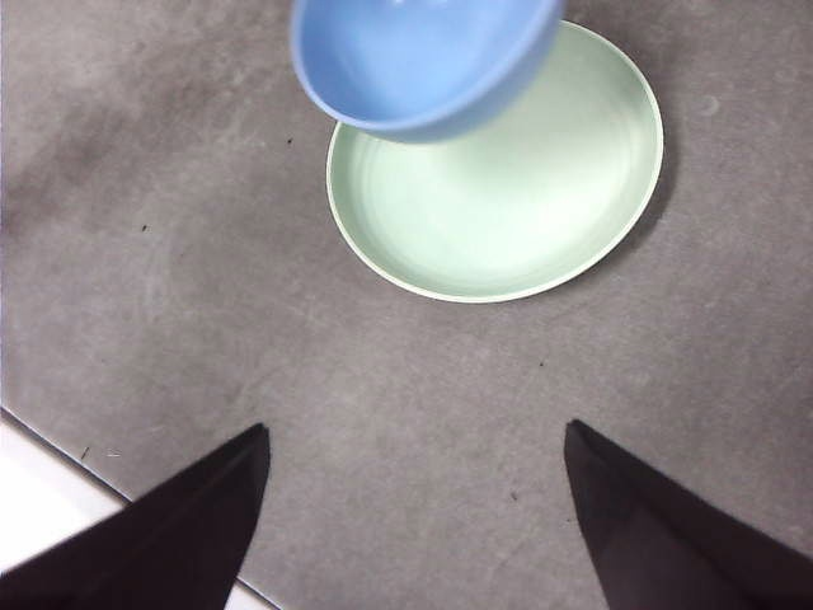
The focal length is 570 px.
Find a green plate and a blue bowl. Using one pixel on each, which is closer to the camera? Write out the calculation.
Green plate: pixel (498, 212), depth ~ 35.3 cm
Blue bowl: pixel (408, 70), depth ~ 31.4 cm
Depths: 31.4 < 35.3
Closer: blue bowl
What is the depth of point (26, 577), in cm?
7.0
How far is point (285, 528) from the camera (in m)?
0.317
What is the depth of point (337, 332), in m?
0.352
